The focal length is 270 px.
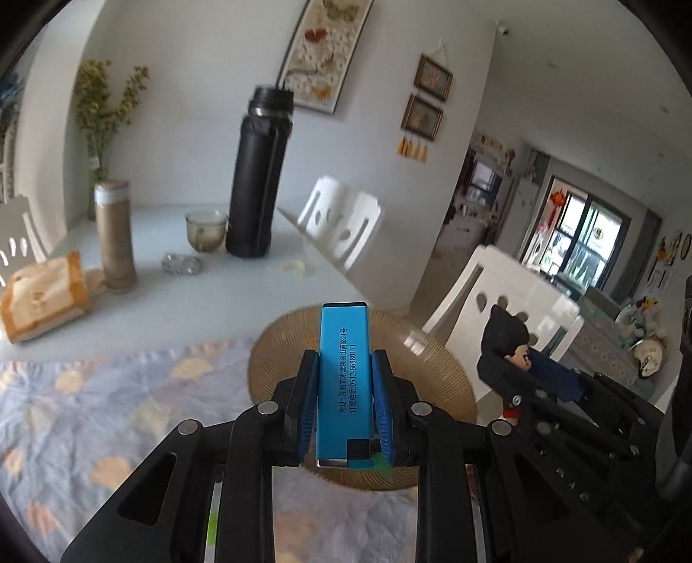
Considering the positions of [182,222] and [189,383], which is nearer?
[189,383]

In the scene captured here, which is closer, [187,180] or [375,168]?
[187,180]

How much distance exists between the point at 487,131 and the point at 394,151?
10.857ft

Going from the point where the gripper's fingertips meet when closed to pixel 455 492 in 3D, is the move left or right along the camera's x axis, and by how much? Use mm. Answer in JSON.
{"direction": "right", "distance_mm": 25}

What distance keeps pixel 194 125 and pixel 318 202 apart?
539 mm

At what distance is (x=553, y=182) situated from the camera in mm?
3750

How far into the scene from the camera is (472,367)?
64.1 cm

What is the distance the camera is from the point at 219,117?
2.300 ft

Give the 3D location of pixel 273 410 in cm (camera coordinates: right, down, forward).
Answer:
(-2.1, 3.6, 7.2)

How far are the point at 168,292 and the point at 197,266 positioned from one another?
0.363 ft

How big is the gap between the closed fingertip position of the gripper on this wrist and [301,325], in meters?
0.227

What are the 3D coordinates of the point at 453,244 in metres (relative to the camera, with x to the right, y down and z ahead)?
(1.757, -0.724, 3.972)

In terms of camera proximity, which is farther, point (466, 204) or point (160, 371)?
point (466, 204)

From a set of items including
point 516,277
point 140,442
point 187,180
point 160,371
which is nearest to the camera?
point 140,442

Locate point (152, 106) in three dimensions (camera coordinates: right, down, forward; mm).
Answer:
(-619, -595, 537)

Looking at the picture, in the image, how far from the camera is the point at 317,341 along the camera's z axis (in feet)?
1.207

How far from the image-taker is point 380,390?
8.3 cm

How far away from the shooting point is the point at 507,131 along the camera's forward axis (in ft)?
10.721

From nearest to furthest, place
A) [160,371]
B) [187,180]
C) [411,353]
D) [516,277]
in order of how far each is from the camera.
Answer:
[160,371], [411,353], [516,277], [187,180]

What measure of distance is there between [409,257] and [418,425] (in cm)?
166.2

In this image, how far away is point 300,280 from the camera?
565 mm

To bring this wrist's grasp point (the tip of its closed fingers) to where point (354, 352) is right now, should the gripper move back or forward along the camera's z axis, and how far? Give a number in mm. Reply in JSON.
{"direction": "back", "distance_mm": 20}

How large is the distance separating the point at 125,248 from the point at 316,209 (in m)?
0.686

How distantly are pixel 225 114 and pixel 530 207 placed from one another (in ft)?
17.435

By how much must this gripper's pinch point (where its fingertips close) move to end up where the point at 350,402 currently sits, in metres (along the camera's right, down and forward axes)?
(0.003, 0.010, -0.032)

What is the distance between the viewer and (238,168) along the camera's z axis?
491mm

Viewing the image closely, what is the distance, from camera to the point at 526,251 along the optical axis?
4.450 m
